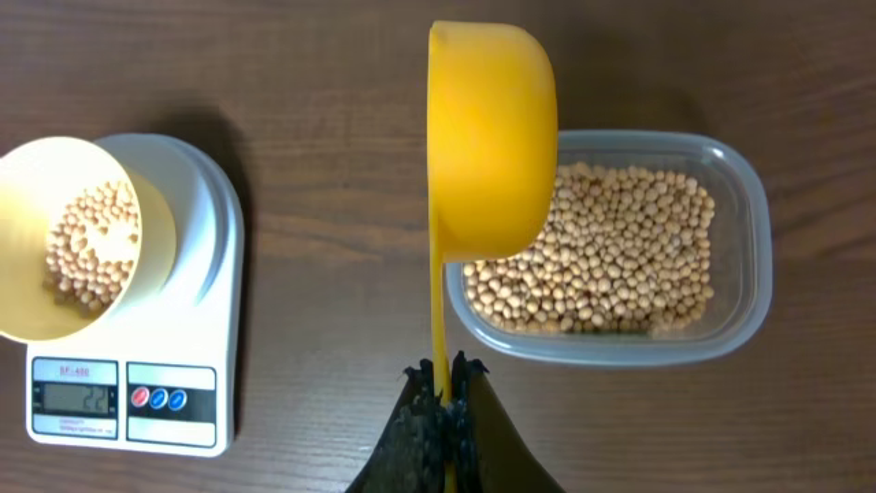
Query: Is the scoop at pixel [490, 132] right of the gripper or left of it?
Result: Right
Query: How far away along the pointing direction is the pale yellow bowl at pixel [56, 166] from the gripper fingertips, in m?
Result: 0.195 metres
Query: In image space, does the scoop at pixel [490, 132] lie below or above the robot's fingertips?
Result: Above
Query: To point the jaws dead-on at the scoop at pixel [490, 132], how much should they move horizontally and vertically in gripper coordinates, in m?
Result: Right by 0.013 metres / up by 0.052 metres
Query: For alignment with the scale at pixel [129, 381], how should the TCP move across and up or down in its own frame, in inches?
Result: Left by 8.3 inches / down by 5.6 inches
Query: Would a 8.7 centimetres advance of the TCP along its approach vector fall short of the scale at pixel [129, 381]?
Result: Yes
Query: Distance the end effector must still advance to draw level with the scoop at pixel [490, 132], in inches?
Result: 1.3 inches
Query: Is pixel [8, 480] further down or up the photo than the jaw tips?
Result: Down
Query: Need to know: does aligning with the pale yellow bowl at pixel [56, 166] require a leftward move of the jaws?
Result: Yes
